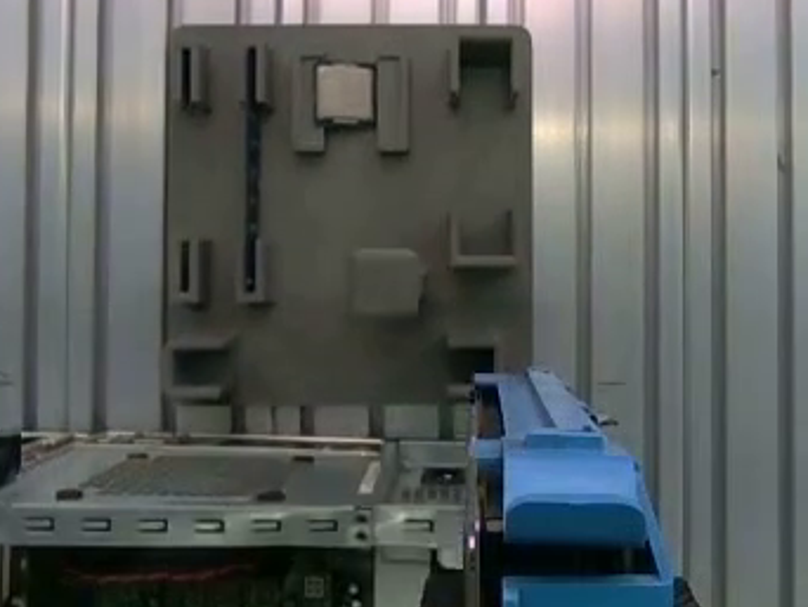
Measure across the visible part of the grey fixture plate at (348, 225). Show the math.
Real size ≈ 20.9 cm
Edge pixels: (166, 230), (532, 230)
Size in pixels = 532 - 166 = 366 px
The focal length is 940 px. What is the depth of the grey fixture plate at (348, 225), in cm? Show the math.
Depth = focal length · real size / size in pixels = 940 · 20.9 / 366 = 53.7 cm
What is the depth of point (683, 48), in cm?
55.7
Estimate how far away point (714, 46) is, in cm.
55.9
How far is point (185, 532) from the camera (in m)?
0.37
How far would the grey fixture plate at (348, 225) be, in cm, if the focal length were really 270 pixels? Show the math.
Depth = focal length · real size / size in pixels = 270 · 20.9 / 366 = 15.4 cm
